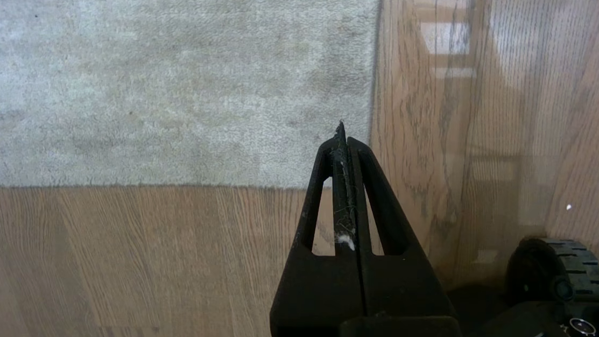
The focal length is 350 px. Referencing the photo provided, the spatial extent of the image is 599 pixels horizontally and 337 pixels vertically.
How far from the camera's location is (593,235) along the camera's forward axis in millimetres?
524

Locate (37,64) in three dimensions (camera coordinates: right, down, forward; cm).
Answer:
(-35.5, -14.2, 48.4)

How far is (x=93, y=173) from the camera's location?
0.536m

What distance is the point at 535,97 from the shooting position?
45.9 cm

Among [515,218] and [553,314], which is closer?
[553,314]

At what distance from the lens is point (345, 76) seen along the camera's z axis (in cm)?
44.9

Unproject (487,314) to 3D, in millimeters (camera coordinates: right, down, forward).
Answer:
(276, 213, 495)

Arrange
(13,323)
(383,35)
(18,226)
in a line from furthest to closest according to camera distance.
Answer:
1. (13,323)
2. (18,226)
3. (383,35)

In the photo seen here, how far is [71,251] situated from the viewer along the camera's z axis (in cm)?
59.8

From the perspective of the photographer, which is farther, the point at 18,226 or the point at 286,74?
the point at 18,226

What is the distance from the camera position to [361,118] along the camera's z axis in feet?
1.546

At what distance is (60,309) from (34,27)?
47.9 centimetres

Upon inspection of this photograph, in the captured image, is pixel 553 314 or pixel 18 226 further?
pixel 18 226

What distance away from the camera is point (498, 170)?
0.499 meters

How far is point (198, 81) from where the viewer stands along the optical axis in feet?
1.549

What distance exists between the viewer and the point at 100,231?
581 millimetres

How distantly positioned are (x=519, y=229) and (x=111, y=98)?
63.5 cm

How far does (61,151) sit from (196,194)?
8.10 inches

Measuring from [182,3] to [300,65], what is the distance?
6.55 inches

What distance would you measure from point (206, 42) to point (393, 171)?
313mm

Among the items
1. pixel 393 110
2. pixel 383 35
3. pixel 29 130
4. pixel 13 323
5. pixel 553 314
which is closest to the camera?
pixel 553 314

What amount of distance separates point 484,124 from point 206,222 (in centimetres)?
44.1

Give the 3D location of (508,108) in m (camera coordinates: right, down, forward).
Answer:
(0.289, -0.083, 0.467)
